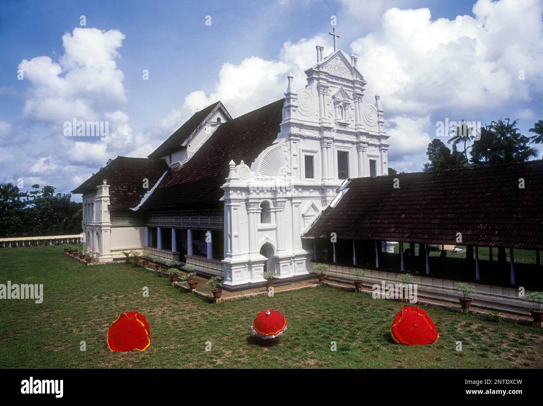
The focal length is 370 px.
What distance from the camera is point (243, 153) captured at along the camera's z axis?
19.0 metres

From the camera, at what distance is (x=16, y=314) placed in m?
12.3

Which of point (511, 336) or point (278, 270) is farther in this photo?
point (278, 270)

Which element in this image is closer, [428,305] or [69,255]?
[428,305]

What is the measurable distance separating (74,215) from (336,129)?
4268 cm

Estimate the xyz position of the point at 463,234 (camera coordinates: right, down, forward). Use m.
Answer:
(6.09, 1.01, 11.72)

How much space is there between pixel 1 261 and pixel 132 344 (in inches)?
952

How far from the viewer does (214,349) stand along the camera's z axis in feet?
28.5

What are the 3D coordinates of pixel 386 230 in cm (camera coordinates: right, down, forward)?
(437, 104, 1395)

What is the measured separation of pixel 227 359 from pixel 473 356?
5.27m

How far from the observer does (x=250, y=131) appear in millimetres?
20516

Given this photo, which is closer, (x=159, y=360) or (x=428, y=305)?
(x=159, y=360)

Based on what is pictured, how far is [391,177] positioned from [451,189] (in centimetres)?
309

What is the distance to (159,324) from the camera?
10.9 meters

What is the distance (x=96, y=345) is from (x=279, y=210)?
9318mm

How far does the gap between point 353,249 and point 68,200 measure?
152 feet

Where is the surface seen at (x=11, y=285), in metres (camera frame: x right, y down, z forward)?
(-12.13, 3.86, 17.19)

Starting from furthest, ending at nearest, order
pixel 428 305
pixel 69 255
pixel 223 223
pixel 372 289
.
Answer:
pixel 69 255 → pixel 223 223 → pixel 372 289 → pixel 428 305

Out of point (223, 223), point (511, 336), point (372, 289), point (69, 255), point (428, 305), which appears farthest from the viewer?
point (69, 255)

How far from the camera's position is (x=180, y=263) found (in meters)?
20.9

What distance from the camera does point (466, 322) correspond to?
10.2 meters

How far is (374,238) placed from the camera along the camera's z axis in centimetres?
1399

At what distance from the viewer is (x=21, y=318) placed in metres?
11.8
